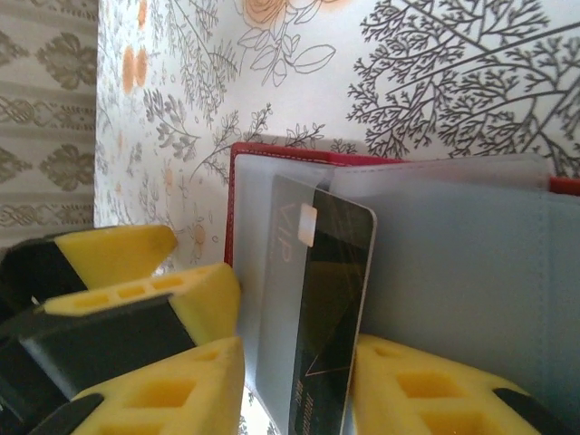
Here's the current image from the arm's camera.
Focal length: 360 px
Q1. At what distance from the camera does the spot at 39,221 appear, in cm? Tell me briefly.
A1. From the viewpoint of this photo, the spot at 39,221 is 49.9 cm away.

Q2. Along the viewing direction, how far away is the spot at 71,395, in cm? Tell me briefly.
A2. The estimated depth of the spot at 71,395 from the camera is 9.3 cm.

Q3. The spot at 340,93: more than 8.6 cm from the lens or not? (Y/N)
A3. Y

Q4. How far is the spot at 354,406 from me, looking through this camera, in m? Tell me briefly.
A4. Along the camera's viewing axis, the spot at 354,406 is 0.088 m out.

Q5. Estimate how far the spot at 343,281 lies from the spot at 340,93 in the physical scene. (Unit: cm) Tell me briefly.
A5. Measured point to point, the spot at 340,93 and the spot at 343,281 are 5.8 cm apart.

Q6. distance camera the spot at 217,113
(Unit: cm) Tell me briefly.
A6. In camera coordinates, the spot at 217,113 has a depth of 17.5 cm.

